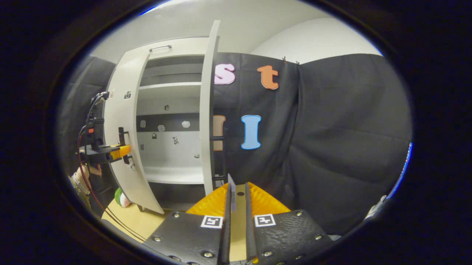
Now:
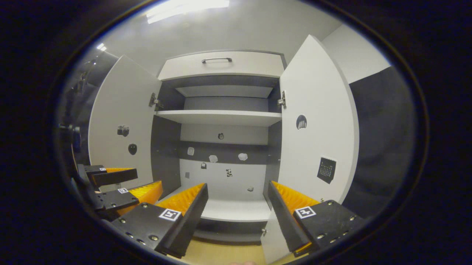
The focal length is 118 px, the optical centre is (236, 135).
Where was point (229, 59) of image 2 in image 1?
[169, 46]
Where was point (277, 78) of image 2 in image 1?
[204, 55]
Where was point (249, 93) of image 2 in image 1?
[189, 69]
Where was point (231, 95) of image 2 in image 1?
[175, 72]
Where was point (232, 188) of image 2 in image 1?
[180, 154]
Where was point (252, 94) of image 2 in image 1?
[192, 70]
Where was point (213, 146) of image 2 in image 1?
[161, 117]
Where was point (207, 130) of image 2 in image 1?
[155, 104]
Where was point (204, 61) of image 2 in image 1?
[151, 50]
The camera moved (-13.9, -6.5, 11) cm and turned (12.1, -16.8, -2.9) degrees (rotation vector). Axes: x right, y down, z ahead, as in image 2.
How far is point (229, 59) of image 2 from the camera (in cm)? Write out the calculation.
In image 1: (169, 46)
Lens distortion: too large to triangulate
Estimated depth ≈ 37.0 cm
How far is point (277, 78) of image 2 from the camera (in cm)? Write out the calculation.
In image 1: (204, 55)
Lens distortion: too large to triangulate
Estimated depth ≈ 37.6 cm
